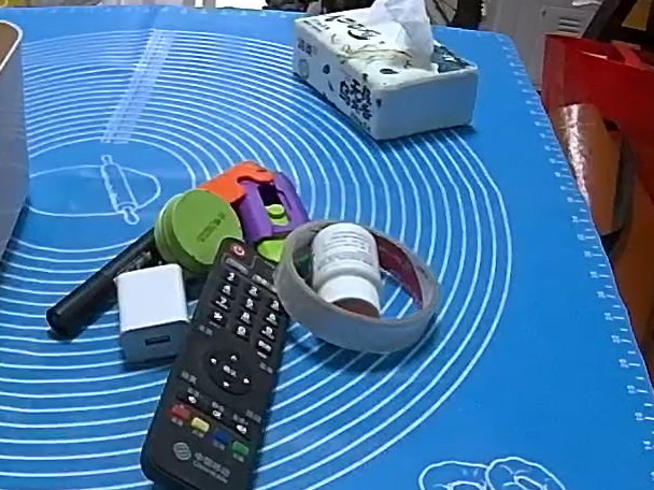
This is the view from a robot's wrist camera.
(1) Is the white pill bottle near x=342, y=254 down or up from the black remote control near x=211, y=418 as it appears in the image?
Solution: up
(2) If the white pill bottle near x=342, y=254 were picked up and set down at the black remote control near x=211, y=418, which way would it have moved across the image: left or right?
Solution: left
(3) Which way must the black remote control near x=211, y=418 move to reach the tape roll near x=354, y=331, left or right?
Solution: right
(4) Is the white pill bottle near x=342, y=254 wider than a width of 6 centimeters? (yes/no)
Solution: no
